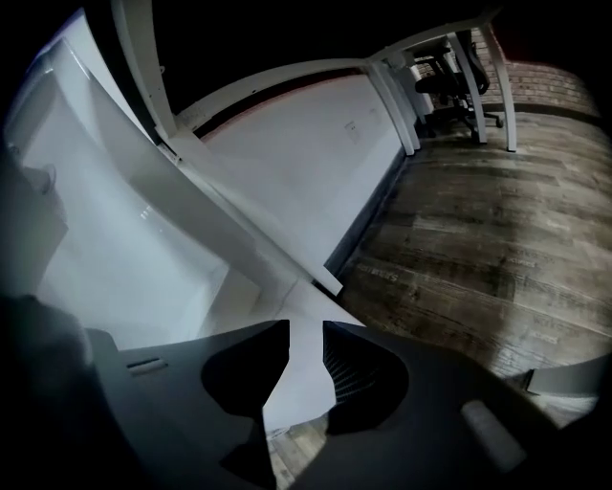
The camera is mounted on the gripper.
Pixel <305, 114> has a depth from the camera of thirty-nine centimetres.
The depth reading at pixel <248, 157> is thirty-four centimetres.
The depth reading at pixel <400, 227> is fifty-five centimetres.
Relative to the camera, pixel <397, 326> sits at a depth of thirty-five centimetres.
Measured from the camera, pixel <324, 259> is fifty-seven centimetres away.
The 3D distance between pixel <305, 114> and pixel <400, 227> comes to fifty-six centimetres.
